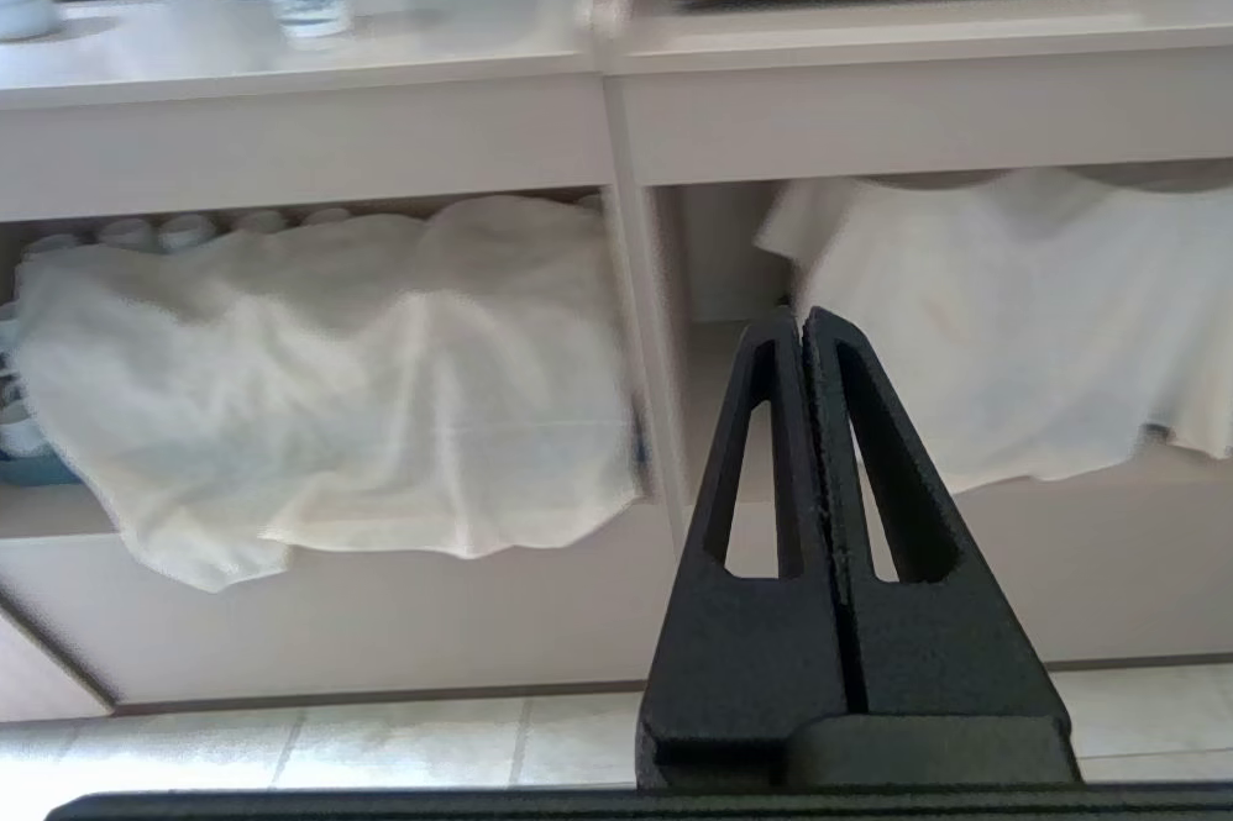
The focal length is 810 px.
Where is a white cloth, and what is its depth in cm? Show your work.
Position in the image: (328, 387)
Opposite edges: (305, 227), (344, 548)
Apparent size = √((344 - 305)² + (548 - 227)²) = 323 px
Real size ≈ 37.9 cm
Distance from the camera = focal length · real size / apparent size = 810 · 37.9 / 323 = 95.0 cm
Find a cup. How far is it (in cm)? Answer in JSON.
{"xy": [20, 440], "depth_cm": 93.2}
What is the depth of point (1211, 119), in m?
0.614
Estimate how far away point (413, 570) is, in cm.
94.7
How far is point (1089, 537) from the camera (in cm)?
94.0
